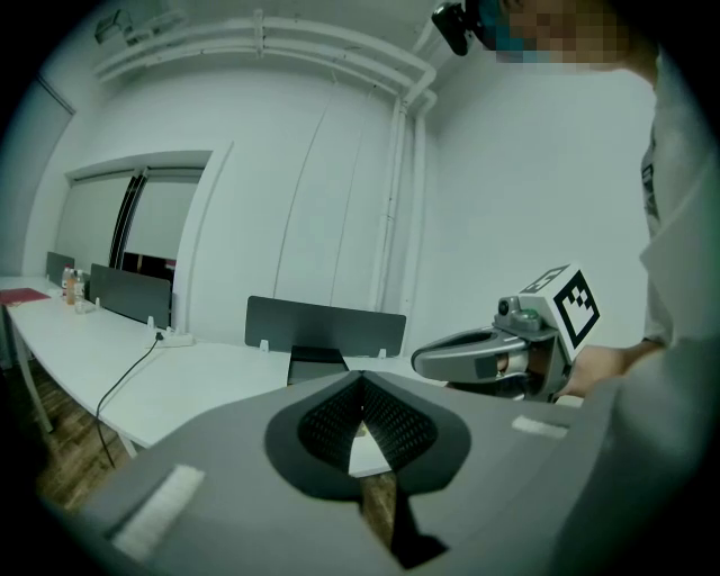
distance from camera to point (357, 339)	0.841m
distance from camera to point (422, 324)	1.091m
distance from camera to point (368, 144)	0.987m
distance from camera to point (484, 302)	0.754m
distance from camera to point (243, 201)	0.759m
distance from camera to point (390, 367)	0.785m
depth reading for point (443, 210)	1.114m
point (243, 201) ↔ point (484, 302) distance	1.377m
